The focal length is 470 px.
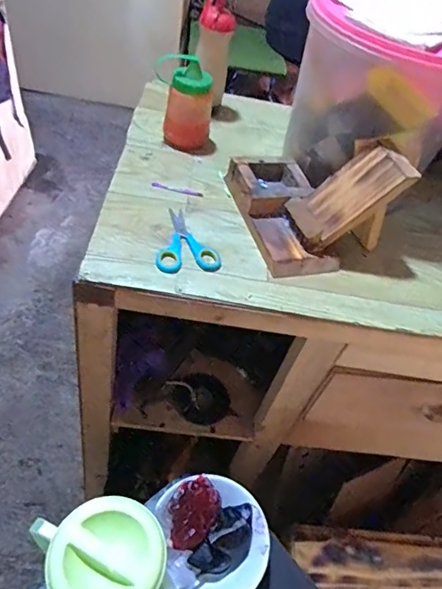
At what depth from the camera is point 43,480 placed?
4.545 feet

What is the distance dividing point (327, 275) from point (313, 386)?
0.548 ft

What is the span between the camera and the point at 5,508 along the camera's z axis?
4.332 feet

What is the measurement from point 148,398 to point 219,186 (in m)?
0.376

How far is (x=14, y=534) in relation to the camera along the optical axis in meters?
1.244

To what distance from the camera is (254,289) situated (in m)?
0.561

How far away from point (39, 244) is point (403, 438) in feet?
5.296

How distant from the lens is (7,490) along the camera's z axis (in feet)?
4.422

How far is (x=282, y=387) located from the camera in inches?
26.21

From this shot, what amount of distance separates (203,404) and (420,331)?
40.9 cm

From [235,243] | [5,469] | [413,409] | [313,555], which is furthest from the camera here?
[5,469]

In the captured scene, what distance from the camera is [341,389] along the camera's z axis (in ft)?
2.177

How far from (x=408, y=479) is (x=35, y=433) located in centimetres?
108.4

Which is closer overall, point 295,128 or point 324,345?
point 324,345

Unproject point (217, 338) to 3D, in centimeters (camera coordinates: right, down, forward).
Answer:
(-0.6, 7.7, 81.3)

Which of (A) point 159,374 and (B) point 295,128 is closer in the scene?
(B) point 295,128

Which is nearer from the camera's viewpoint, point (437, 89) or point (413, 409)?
point (437, 89)

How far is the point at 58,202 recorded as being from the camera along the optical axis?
2.115 m

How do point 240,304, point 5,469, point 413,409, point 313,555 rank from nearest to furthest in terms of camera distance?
point 240,304
point 413,409
point 313,555
point 5,469

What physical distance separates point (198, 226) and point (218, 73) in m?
0.321

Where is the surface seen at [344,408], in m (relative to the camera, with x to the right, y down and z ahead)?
(0.185, 0.172, 0.700)

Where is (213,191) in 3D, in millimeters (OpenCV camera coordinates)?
(-11, -150, 679)

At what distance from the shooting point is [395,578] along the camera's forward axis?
2.504 feet
